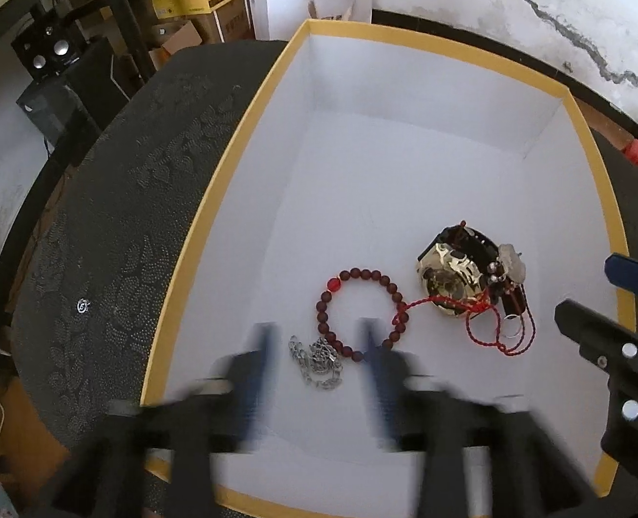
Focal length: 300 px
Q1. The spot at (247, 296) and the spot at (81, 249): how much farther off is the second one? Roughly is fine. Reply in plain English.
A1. Around 3 centimeters, I think.

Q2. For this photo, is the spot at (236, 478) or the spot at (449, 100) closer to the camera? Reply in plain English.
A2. That's the spot at (236, 478).

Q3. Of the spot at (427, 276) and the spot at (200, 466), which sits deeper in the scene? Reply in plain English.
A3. Probably the spot at (427, 276).

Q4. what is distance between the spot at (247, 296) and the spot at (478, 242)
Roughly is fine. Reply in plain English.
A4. Approximately 17 centimeters.

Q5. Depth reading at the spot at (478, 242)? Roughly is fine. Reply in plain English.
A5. 20 centimeters.

